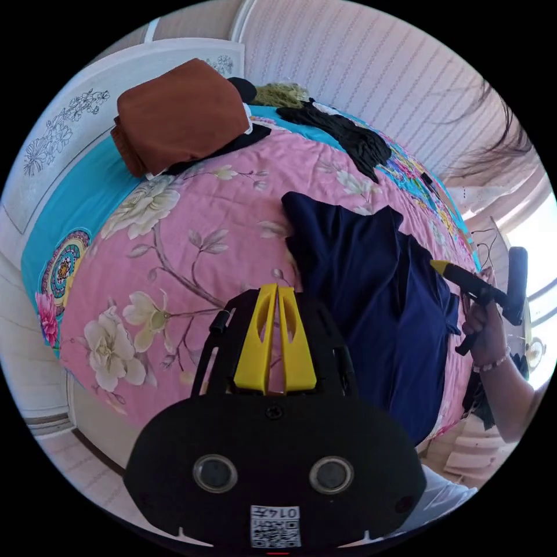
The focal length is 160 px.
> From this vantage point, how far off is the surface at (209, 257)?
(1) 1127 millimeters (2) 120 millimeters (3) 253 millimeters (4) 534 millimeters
3
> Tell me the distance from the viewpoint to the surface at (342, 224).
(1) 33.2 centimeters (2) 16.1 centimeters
1
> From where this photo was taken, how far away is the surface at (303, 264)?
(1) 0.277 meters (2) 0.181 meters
1
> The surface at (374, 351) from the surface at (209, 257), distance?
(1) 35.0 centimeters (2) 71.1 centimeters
1
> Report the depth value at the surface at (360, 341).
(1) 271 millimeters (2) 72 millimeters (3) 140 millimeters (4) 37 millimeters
1
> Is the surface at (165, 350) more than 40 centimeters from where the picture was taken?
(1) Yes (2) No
2
